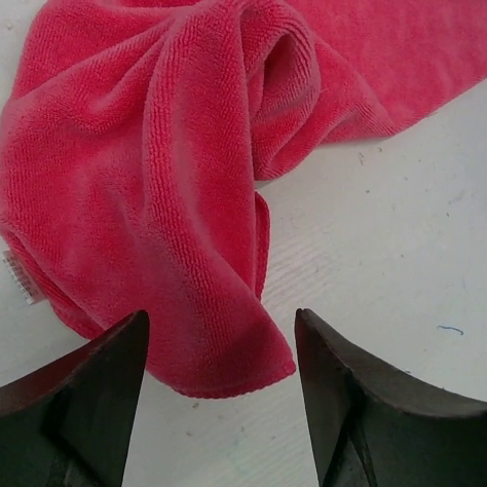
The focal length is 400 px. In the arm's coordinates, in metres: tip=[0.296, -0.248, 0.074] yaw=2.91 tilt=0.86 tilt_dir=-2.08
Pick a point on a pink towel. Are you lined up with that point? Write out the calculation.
Pink towel: at (150, 108)
Going straight down, the gripper lands at: (222, 315)
Gap right in the image ≈ -0.026 m
Gap up in the image ≈ 0.075 m
Image right, in the arm's axes = (cos(yaw), sin(yaw)) = (cos(2.91), sin(2.91)) = (-0.973, 0.230)
Image up, in the arm's axes = (-sin(yaw), cos(yaw)) = (-0.230, -0.973)
Move = gap right × image right + gap up × image up = -0.026 × (-0.973, 0.230) + 0.075 × (-0.230, -0.973) = (0.008, -0.079) m
New position = tip + move = (0.296, -0.248) + (0.008, -0.079) = (0.304, -0.327) m
Distance to move = √(0.008² + (-0.079)²) = 0.079 m
Lined up (within 0.02 m)? 0.079 ≥ 0.02, so no
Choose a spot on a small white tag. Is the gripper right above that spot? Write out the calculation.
Small white tag: at (34, 295)
Going straight down, the gripper lands at: (222, 315)
Gap right in the image ≈ -0.072 m
Gap up in the image ≈ 0.002 m
Image right, in the arm's axes = (cos(yaw), sin(yaw)) = (cos(2.91), sin(2.91)) = (-0.973, 0.230)
Image up, in the arm's axes = (-sin(yaw), cos(yaw)) = (-0.230, -0.973)
Move = gap right × image right + gap up × image up = -0.072 × (-0.973, 0.230) + 0.002 × (-0.230, -0.973) = (0.070, -0.019) m
New position = tip + move = (0.296, -0.248) + (0.070, -0.019) = (0.366, -0.267) m
Distance to move = √(0.070² + (-0.019)²) = 0.073 m
Lined up (within 0.02 m)? 0.073 ≥ 0.02, so no
